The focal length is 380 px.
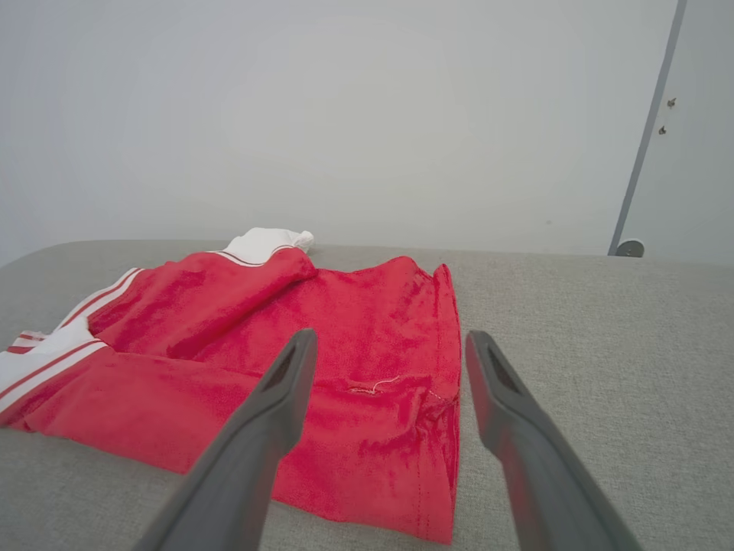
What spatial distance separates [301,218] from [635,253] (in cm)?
60.6

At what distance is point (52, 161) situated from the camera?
794mm

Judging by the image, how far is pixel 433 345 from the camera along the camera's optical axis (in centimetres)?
29.8

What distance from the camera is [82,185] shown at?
0.809 metres

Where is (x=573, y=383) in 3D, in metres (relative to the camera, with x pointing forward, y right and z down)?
(0.257, 0.149, 0.078)

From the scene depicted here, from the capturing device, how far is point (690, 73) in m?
0.500

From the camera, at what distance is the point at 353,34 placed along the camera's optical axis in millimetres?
537

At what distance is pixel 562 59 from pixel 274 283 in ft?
1.511

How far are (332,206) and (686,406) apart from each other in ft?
1.870

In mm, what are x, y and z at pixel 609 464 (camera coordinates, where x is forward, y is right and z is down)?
(208, 146, 113)

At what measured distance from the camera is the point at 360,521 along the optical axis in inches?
7.61

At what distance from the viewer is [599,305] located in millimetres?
330

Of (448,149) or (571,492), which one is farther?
(448,149)

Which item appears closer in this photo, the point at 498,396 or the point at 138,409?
the point at 498,396

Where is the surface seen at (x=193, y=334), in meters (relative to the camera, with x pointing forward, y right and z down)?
(0.316, -0.143, 0.049)

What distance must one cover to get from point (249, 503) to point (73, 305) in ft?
1.562

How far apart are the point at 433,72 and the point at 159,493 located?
22.20 inches

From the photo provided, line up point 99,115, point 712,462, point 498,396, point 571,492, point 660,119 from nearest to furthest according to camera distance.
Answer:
1. point 571,492
2. point 498,396
3. point 712,462
4. point 660,119
5. point 99,115

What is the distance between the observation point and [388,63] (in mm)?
545

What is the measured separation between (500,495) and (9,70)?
1013 millimetres

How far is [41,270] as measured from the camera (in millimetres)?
531

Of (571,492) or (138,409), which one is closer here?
(571,492)

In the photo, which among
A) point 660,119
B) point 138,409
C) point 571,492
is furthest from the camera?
point 660,119
